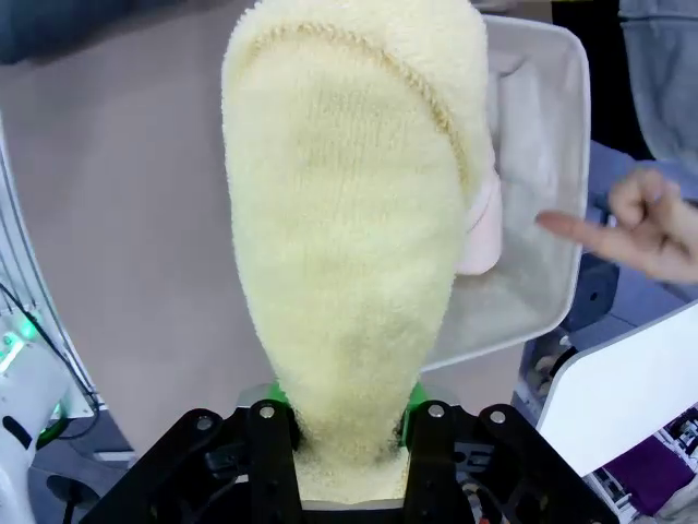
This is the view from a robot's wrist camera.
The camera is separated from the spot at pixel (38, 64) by 0.25m.
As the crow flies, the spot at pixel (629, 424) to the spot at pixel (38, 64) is 1.35m.
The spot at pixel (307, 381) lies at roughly 0.11m from the camera.
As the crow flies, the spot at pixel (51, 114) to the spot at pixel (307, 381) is 0.36m.
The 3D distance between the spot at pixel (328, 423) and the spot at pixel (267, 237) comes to 0.06m.
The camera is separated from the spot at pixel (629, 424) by 0.83m.
